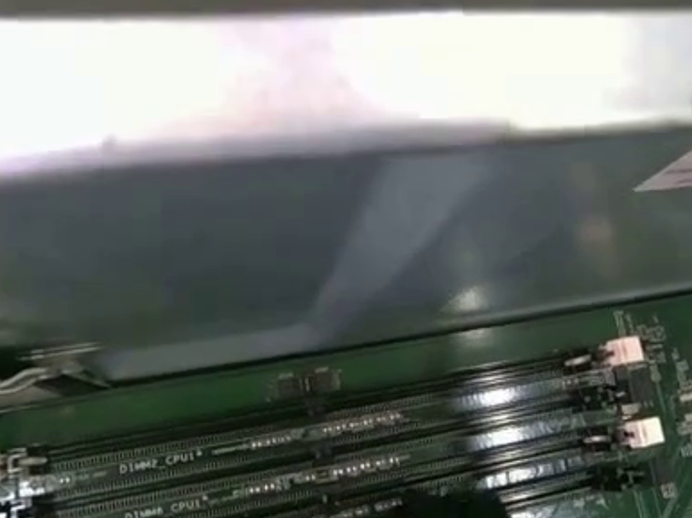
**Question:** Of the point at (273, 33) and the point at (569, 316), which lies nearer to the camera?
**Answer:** point at (273, 33)

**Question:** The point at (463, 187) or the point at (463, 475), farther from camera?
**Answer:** point at (463, 475)

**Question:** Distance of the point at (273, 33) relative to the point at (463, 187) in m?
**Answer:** 0.052

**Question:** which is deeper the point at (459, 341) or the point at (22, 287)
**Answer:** point at (459, 341)

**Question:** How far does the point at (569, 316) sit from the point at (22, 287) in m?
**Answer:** 0.135

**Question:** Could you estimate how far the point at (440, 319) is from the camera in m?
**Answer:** 0.171

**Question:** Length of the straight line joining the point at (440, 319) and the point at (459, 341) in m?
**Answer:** 0.019

